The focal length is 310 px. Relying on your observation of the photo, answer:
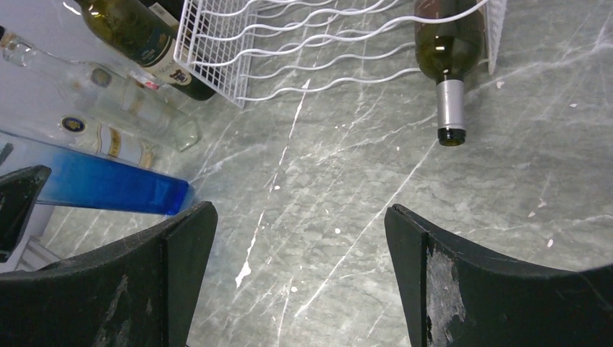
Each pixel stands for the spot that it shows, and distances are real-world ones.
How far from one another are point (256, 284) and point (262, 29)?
0.428 m

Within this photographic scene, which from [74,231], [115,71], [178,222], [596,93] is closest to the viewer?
[178,222]

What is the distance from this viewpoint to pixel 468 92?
38.6 centimetres

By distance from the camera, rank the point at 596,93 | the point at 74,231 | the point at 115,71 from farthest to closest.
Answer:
the point at 74,231
the point at 115,71
the point at 596,93

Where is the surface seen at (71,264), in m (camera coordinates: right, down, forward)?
(-0.059, 0.023, 0.076)

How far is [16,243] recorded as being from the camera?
0.279 m

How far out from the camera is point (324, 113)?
18.15 inches

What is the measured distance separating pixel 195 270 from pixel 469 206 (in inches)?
12.58

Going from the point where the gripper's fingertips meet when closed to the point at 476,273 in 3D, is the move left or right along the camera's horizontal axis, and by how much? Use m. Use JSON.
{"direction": "right", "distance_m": 0.042}

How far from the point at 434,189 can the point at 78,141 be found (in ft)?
1.688

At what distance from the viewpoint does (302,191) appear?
0.440 m

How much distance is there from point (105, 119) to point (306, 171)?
1.115 ft

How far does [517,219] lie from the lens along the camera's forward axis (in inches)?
13.02

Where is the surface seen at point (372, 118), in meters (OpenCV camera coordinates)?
(0.083, -0.072, 0.428)

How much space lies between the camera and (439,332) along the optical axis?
3.46 inches

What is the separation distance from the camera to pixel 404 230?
120 millimetres

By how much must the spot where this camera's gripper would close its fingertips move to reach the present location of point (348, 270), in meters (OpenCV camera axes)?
(0.050, 0.103, 0.236)

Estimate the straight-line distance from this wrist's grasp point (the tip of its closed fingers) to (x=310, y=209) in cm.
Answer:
28.1

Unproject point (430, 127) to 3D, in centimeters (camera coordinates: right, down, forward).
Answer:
(14.9, -5.6, 39.4)

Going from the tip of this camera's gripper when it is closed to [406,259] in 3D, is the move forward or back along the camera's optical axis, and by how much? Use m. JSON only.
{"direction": "back", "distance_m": 0.032}

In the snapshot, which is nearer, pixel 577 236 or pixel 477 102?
pixel 577 236

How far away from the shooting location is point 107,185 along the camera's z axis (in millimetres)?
378

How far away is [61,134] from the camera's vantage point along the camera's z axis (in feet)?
1.486

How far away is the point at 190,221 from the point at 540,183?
35.9 centimetres

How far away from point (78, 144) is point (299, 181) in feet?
1.130

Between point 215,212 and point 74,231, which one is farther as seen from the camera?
point 74,231

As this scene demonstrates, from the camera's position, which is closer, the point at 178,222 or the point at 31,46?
the point at 178,222
